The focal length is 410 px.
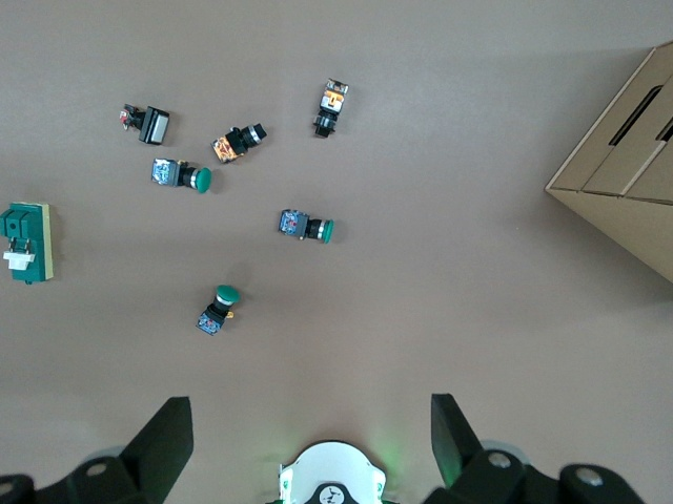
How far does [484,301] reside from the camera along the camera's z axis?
66.3 cm

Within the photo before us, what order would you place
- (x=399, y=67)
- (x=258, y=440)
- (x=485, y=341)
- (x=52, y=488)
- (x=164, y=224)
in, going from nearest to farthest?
(x=52, y=488) < (x=399, y=67) < (x=164, y=224) < (x=485, y=341) < (x=258, y=440)

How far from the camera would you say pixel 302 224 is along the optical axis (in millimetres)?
607

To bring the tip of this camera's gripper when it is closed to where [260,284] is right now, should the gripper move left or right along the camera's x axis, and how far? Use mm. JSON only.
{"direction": "left", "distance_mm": 116}

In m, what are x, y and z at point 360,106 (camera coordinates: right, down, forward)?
(0.031, -0.217, 0.597)

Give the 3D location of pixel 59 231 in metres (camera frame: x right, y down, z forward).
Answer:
(-0.444, -0.035, 0.640)

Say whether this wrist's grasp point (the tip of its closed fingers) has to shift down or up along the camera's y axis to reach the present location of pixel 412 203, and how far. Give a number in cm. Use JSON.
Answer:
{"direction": "up", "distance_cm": 13.8}

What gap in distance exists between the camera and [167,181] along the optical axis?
59.2cm

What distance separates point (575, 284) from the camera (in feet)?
2.15

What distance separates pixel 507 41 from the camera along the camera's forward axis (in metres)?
0.58

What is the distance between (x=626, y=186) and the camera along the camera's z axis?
17.86 inches

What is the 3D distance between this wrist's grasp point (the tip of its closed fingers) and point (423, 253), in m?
0.51

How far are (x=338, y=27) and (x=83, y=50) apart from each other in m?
0.37

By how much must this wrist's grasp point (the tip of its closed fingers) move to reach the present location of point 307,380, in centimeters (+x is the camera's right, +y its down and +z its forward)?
(-4.3, 15.8, 53.2)

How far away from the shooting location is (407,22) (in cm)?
57.1

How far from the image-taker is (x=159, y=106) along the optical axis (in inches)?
23.55

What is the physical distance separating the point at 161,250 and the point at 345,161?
32.4 cm

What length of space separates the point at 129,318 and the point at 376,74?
55.3 centimetres

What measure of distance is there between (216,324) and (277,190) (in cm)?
23.3

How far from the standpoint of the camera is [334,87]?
0.56 meters

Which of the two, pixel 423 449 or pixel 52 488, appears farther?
pixel 423 449

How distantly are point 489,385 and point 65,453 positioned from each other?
2.514 ft

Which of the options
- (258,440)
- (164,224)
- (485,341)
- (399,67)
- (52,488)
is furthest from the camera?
(258,440)

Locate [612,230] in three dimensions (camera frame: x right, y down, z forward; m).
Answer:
(0.397, -0.034, 0.585)

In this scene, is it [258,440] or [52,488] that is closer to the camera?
[52,488]

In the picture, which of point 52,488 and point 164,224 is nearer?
point 52,488

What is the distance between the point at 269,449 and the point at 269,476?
56 millimetres
